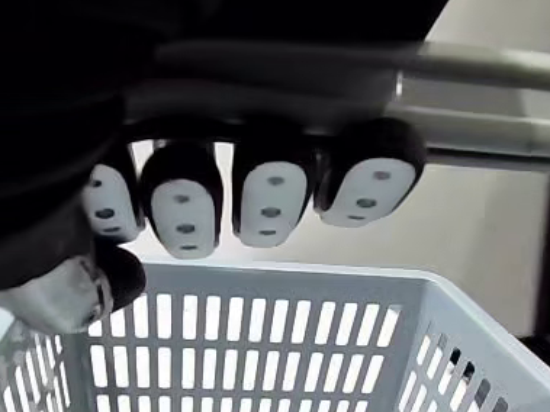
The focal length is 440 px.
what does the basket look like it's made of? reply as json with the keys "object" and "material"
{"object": "basket", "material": "plastic"}
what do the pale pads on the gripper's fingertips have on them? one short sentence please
they have small dark oval spots in a row on each pad.
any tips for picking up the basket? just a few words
grip it by the top rim
How far from the camera would you say the point at column 169, row 402 is?
30.3 cm
I'd like the distance from the camera to the basket at column 235, row 370.
30.1 cm
